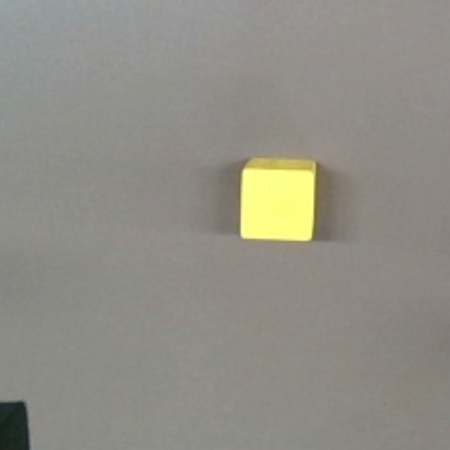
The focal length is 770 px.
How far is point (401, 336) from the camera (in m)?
0.59
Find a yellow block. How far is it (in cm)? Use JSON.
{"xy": [277, 186], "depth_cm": 51.8}
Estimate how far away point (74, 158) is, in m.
0.58
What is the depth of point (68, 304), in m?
0.59
